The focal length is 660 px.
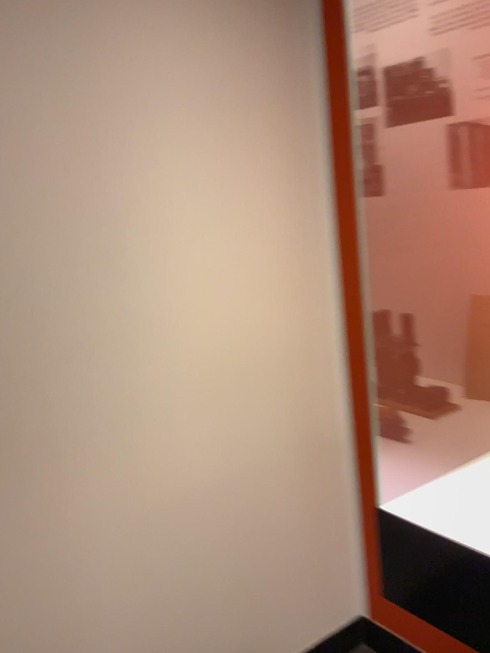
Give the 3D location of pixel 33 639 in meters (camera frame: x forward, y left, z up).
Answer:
(1.45, 0.46, -0.67)

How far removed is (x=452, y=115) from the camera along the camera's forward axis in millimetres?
1470

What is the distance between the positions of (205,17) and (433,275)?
83cm

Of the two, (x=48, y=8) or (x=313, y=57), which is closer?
(x=48, y=8)

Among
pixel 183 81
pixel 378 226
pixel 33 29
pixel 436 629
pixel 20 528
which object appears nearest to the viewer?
pixel 436 629

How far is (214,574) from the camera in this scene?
173cm

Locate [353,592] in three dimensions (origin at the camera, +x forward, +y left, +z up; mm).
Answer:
(2021, -322, -793)

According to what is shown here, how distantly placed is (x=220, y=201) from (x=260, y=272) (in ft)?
0.72

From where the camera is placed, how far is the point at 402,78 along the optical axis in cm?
154

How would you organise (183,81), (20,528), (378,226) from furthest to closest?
1. (378,226)
2. (183,81)
3. (20,528)

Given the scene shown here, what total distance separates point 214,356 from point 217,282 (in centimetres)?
19

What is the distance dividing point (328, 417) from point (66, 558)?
0.81 m

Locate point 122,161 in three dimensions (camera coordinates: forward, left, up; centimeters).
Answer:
(145, 27, 37)

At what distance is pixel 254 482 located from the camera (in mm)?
1775

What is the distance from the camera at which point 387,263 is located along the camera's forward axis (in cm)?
171

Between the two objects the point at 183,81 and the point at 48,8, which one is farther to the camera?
the point at 183,81

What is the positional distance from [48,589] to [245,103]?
48.2 inches

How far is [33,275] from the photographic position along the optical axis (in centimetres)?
136

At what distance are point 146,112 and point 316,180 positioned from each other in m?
0.54

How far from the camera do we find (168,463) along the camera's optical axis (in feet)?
5.28

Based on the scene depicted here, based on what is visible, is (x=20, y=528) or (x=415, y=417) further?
(x=415, y=417)

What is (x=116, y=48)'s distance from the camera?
55.5 inches

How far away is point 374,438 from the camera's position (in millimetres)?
1814
